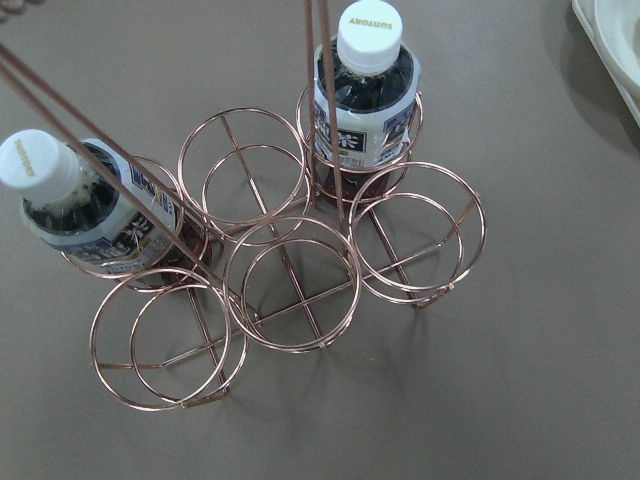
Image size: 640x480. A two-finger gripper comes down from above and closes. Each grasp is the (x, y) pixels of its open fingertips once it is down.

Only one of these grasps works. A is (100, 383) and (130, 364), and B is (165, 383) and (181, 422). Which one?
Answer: A

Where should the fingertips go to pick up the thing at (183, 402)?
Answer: [[115, 402], [139, 376]]

